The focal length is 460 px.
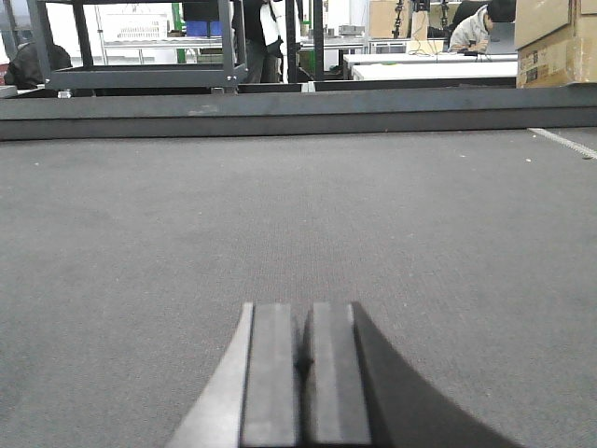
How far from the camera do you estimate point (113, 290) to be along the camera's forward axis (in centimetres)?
41.1

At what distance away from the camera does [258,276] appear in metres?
0.43

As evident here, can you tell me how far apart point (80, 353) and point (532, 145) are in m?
0.76

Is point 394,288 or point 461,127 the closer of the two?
point 394,288

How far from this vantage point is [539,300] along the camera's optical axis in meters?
0.38

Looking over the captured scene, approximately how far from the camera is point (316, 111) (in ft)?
2.99

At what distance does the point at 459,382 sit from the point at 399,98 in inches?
26.90

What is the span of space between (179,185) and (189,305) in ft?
1.06

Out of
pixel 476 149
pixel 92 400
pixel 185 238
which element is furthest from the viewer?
pixel 476 149

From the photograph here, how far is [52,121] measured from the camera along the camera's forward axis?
3.090ft

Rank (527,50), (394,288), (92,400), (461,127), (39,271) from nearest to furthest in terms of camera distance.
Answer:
(92,400) < (394,288) < (39,271) < (461,127) < (527,50)

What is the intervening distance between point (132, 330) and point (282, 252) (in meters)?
0.17

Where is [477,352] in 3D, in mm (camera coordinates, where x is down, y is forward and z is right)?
(101, 325, 126)

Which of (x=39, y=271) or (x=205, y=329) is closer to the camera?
(x=205, y=329)

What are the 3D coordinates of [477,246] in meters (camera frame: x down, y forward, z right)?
(0.039, 0.468, 0.181)

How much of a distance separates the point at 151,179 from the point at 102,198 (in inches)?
3.56

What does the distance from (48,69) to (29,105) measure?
833 millimetres

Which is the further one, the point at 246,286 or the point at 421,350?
the point at 246,286

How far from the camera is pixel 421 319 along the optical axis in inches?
14.24

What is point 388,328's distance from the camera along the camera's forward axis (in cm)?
35.4

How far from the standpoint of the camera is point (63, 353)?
0.33 m

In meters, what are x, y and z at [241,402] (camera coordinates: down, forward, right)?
(0.034, 0.080, -0.010)

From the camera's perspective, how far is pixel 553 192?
59.4 centimetres
